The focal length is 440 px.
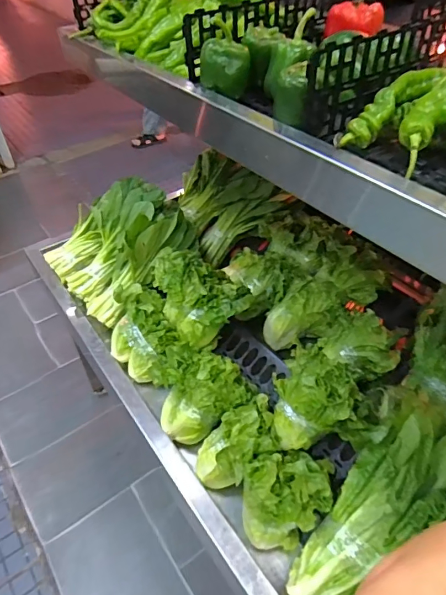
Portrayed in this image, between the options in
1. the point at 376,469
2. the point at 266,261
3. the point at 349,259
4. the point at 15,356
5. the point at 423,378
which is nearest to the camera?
the point at 376,469

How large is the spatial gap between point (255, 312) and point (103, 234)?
0.438 m

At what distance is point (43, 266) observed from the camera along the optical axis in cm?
114.4

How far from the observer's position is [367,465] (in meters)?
0.661

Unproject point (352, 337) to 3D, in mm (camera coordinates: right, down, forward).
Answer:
(259, 80, 874)

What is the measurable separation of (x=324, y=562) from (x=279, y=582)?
0.122m

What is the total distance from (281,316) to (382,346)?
8.52 inches

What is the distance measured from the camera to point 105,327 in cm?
102.3

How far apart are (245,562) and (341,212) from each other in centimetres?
52.1

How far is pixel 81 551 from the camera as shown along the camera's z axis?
1326mm

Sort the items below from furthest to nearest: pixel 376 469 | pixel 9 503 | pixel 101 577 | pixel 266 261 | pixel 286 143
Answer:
pixel 9 503, pixel 101 577, pixel 266 261, pixel 376 469, pixel 286 143

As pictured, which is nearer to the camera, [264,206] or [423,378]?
[423,378]

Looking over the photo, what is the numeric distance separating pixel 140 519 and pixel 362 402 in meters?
0.988

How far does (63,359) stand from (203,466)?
1.252 m

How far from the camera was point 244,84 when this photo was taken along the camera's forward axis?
66.6 cm

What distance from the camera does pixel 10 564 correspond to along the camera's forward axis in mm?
1297

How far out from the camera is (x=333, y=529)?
0.614 m

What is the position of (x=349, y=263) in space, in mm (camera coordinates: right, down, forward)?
(262, -71, 904)

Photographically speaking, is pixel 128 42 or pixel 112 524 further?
pixel 112 524

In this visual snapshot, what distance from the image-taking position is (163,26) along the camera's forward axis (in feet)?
2.607

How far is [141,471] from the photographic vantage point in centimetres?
148.2

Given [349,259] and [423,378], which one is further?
[349,259]

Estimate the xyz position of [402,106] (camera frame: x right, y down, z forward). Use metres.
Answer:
(0.212, -0.225, 0.517)
